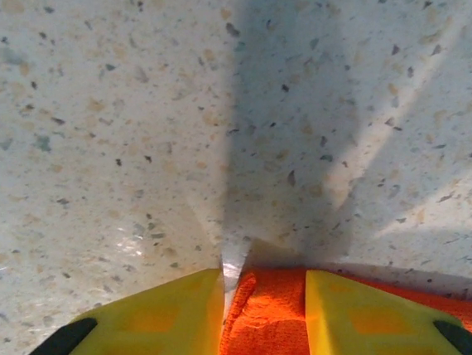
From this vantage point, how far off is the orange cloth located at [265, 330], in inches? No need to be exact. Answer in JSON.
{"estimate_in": 4}
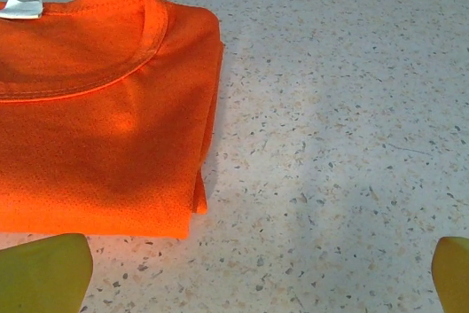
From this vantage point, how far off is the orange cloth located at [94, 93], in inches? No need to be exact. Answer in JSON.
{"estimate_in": 8}
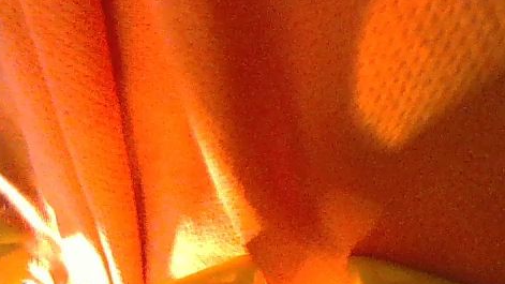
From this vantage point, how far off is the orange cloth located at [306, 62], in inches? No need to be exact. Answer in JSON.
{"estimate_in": 3}
